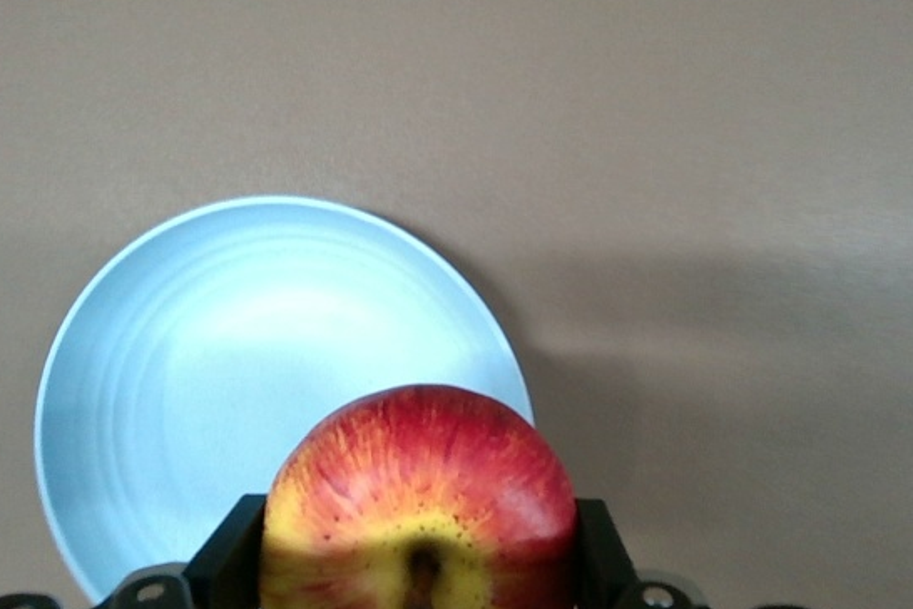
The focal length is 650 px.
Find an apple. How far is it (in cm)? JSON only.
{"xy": [417, 541], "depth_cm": 12.3}
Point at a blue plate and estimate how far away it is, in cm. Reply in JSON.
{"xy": [224, 365], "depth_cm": 26.5}
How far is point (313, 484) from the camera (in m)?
0.127
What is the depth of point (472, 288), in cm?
24.2
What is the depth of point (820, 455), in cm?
26.3
